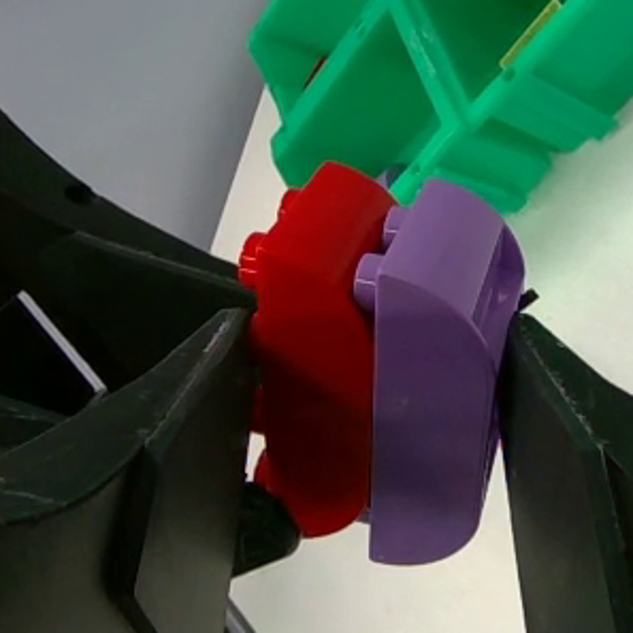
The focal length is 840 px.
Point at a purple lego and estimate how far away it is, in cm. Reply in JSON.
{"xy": [440, 293], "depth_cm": 12.3}
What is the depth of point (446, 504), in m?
0.140
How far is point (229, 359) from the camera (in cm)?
12.4
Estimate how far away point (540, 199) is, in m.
0.458
